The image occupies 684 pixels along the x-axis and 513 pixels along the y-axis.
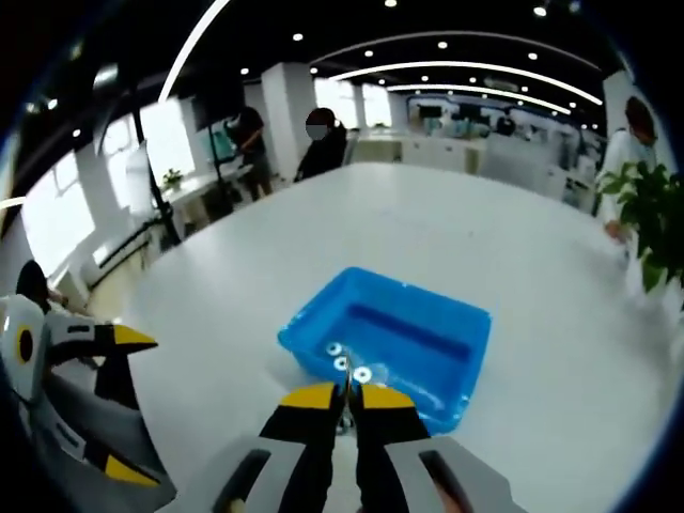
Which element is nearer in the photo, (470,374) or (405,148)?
(470,374)

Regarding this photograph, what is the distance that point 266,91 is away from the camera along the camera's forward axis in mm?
2752

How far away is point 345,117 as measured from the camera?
4.354m

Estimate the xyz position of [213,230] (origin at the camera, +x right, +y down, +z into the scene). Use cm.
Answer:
(-40.0, -12.6, 59.6)

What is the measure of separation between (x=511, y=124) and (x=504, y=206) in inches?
173.92

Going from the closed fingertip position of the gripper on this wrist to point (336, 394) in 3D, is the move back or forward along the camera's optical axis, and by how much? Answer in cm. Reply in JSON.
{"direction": "back", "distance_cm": 3.7}

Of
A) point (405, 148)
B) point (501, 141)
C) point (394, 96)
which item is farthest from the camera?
point (394, 96)

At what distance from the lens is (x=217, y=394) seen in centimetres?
19.9

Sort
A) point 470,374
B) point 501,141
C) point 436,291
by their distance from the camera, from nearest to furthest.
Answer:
point 470,374 → point 436,291 → point 501,141

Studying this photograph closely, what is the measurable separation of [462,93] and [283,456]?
5389 mm

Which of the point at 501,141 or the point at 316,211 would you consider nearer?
the point at 316,211

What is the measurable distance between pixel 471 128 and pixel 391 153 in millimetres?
2215

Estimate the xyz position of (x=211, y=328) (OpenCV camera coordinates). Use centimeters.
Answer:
(-19.7, 8.3, 28.4)

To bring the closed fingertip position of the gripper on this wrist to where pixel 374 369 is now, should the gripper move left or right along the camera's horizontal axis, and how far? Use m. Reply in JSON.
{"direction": "right", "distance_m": 0.026}

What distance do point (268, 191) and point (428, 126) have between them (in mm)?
3435

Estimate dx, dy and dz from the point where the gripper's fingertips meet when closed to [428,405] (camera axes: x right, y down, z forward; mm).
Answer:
(73, 63, 50)

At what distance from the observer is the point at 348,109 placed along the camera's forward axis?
4.325 m

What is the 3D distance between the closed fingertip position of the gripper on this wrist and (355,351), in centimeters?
11.3

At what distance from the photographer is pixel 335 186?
749 mm

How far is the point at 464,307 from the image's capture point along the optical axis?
199mm

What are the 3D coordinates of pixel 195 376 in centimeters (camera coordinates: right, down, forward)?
(-18.9, 13.2, 21.7)

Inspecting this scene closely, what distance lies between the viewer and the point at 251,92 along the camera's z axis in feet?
9.957

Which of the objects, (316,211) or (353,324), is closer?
(353,324)

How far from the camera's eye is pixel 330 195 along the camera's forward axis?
2.194 ft

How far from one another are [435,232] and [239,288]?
1.246ft

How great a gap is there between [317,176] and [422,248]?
0.680 metres

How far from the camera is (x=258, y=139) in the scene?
6.498 ft
